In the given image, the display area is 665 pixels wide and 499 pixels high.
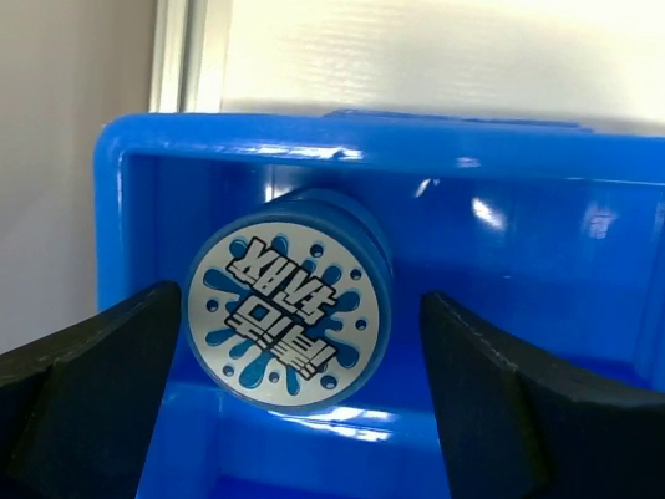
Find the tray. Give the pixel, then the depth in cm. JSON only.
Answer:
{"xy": [417, 146], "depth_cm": 12.2}

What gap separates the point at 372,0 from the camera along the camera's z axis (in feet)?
0.629

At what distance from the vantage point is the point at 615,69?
18.7 centimetres

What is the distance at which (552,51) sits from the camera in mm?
188

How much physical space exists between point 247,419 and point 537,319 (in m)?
0.139

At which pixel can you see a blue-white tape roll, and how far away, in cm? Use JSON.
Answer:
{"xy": [289, 300], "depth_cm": 14.3}

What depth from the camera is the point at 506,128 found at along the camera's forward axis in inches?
4.74

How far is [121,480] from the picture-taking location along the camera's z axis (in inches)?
4.22

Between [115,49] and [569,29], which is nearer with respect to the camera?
[569,29]

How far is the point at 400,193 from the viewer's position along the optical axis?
0.203 m

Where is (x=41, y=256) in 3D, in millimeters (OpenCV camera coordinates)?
(-122, 3, 201)

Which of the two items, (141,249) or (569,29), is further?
(569,29)

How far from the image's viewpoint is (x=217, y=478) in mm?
236

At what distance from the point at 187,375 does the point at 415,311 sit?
0.322ft

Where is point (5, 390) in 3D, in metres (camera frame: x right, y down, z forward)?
(-0.046, 0.020, 0.068)

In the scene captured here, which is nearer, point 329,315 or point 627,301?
point 329,315

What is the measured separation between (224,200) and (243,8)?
8.0cm

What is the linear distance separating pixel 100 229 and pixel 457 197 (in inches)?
5.29

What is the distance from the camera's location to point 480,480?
0.095 m
